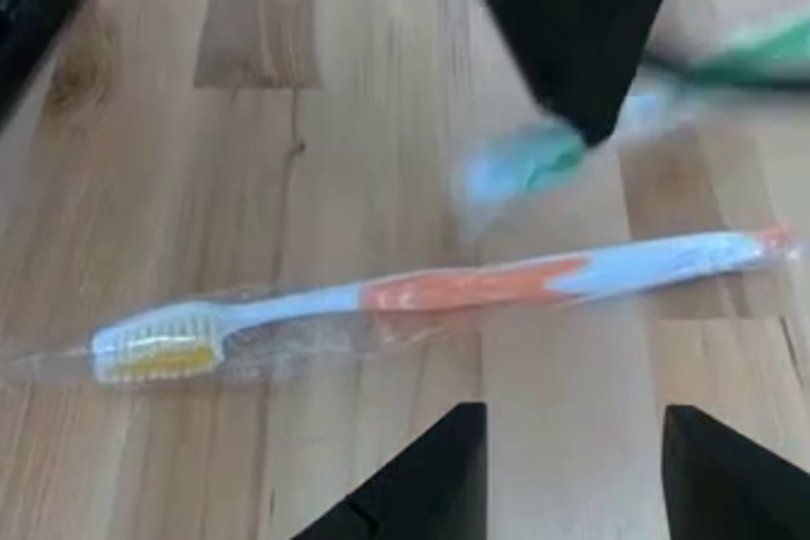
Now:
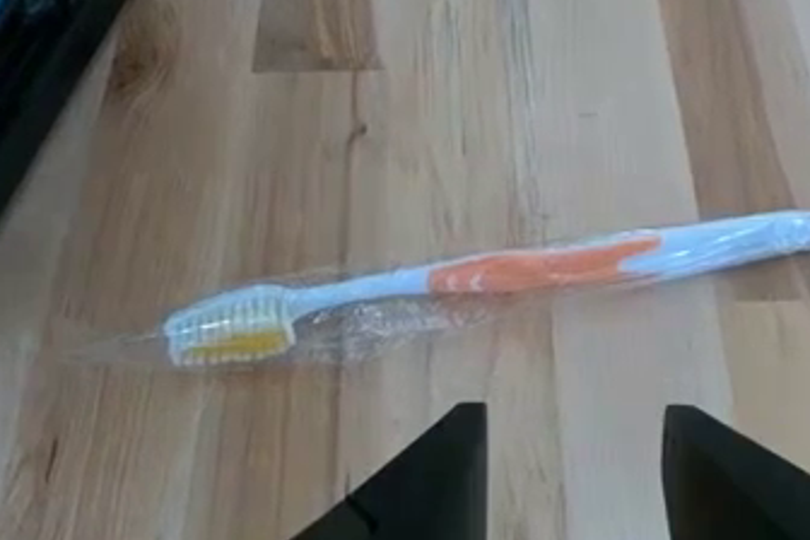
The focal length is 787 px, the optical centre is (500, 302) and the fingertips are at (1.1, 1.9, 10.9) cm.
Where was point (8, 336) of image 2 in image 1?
out of view
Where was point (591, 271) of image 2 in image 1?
[522, 290]
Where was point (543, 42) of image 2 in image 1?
[483, 62]
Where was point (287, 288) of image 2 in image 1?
[217, 305]
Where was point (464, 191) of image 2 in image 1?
[398, 210]
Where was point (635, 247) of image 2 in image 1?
[565, 266]
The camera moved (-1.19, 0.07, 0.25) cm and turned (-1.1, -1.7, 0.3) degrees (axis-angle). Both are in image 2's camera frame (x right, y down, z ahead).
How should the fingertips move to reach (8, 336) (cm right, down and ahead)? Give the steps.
Match in image 1: out of view, so can't triangulate
Depth ≈ 19.9 cm
Right of the camera ≈ -12.6 cm
Down from the camera ≈ 0.9 cm
Offset = (right, down, depth) − fingertips = (-12.6, 0.9, 19.9) − (1.1, 1.9, 10.9) = (-13.7, -1.0, 9.0) cm
If I closed now, would that point be between the fingertips? no
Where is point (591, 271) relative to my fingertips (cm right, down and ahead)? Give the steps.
Match in image 1: (522, 290)
Lens distortion: small
Without the rotation = (522, 290) rotated by (1.1, 1.7, -0.3) degrees = (545, 275)
Shift in x = 545 − 591 = -46 px
Pixels from centre = 545 − 500 = 45 px
Depth = (focal length × move right − pixels from centre × move ahead) ÷ shift = (787 × (-1.19) − 45 × 0.25) ÷ (-46) = (-936.53 − 11.25) ÷ (-46) = -947.78 ÷ (-46) = 20.6 cm
Right of the camera = (x − centre x) × depth ÷ focal length = (591 − 500) × 20.6 ÷ 787 = 2.4 cm
Down from the camera = (y − centre y) × depth ÷ focal length = (271 − 302) × 20.6 ÷ 787 = -0.8 cm
Offset = (right, down, depth) − fingertips = (2.4, -0.8, 20.6) − (1.1, 1.9, 10.9) = (1.3, -2.7, 9.7) cm
If I closed now, would that point be between the fingertips? no
